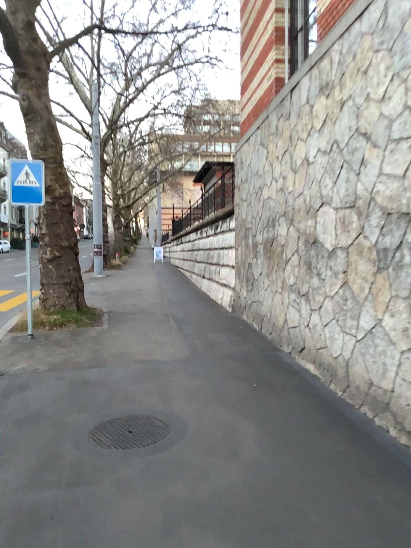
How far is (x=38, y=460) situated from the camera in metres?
3.31

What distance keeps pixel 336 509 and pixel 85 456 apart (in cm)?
180

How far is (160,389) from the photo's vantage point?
4773mm

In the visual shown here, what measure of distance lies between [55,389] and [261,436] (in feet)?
7.70

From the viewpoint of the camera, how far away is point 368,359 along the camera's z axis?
4.00 m

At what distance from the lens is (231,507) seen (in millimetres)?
2672

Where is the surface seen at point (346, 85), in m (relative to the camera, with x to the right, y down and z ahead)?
(1.37, -1.76, 4.36)

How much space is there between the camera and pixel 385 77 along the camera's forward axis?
360 centimetres

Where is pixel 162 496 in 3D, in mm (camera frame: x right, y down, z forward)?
(-259, 1415, 2799)

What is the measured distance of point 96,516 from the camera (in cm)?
262

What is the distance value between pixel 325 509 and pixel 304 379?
2408 millimetres

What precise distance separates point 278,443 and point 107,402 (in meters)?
1.79

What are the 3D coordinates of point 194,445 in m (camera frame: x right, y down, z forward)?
(-0.08, 1.36, 3.48)

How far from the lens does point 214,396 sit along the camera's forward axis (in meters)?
4.53

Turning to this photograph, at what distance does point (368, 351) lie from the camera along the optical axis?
400 centimetres

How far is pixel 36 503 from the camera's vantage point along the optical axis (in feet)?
9.09
